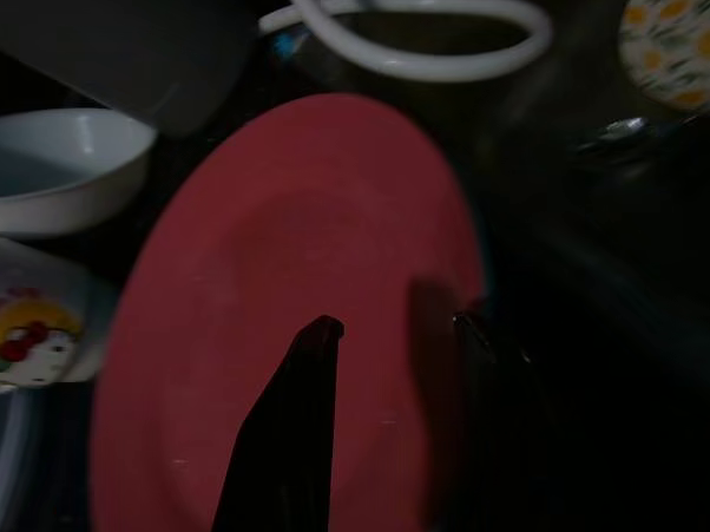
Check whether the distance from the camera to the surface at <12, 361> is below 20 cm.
No.

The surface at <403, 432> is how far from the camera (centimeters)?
Approximately 12.3 cm.

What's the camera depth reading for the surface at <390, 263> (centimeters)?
Maybe 14.6 cm.

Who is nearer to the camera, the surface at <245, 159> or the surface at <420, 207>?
The surface at <420, 207> is closer to the camera.

